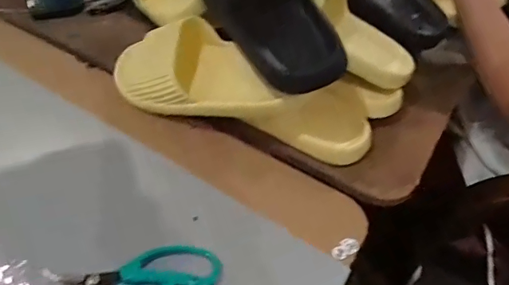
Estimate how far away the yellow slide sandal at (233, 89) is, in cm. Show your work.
Opposite edges: (118, 56), (371, 129)
Real size ≈ 29.4 cm
Apparent size = √((371 − 118)² + (129 − 56)²) = 263 px
Focal length ≈ 470 px
Depth = focal length × real size / apparent size = 470 × 29.4 / 263 = 52.5 cm
